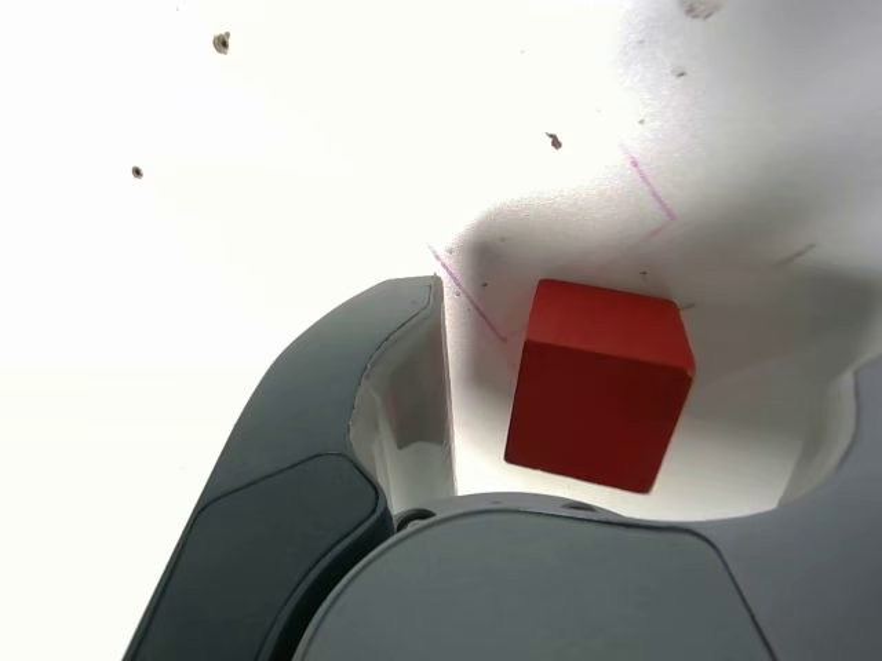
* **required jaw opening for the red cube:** 39 millimeters
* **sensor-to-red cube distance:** 131 millimeters
